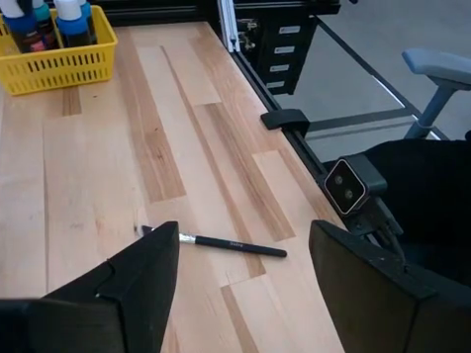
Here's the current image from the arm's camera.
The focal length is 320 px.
With col = int(2 * x / width), which index would the yellow basket @ (58, 68) get, column 1 or column 0?
=> Column 0.
If the camera were rotated 180 degrees about its viewing axis, would the white cap @ (70, 14) appear to the left of the gripper?
=> No.
